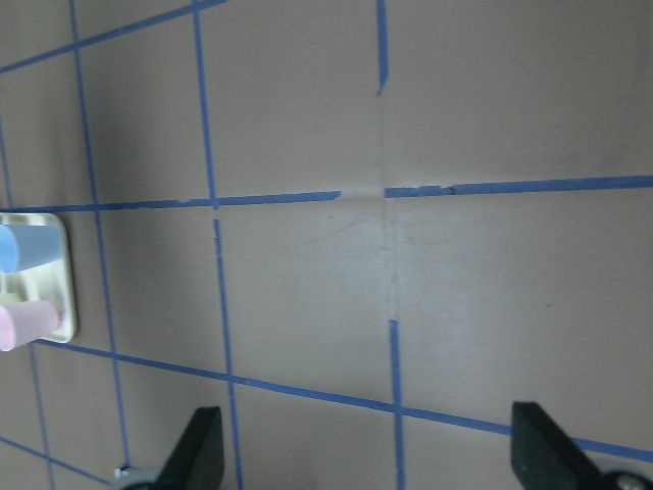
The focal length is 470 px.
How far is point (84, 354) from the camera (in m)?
0.801
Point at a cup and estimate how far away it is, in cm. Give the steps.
Location: (28, 321)
Endpoints: (27, 301), (30, 341)
Size in the image = sqrt((30 - 27)^2 + (341 - 301)^2) = 40 px
Real size: about 6.5 cm
Distance from the camera = focal length * real size / size in the image = 470 * 6.5 / 40 = 76.4 cm
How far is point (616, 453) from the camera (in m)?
0.425
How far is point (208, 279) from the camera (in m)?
0.638
